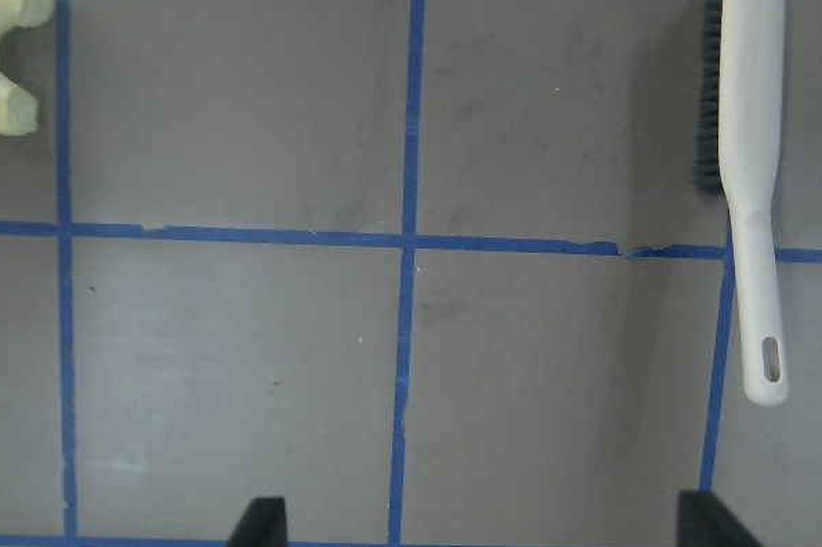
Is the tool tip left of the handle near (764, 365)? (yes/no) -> Yes.
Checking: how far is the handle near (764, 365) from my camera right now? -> From the lens, the handle near (764, 365) is about 414 millimetres away.
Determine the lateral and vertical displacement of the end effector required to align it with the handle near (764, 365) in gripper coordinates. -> The alignment correction needed for the handle near (764, 365) in gripper coordinates is 201 millimetres to the right and 25 millimetres down.
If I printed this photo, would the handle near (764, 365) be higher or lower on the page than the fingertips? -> In the photo, the handle near (764, 365) appears higher than the fingertips.
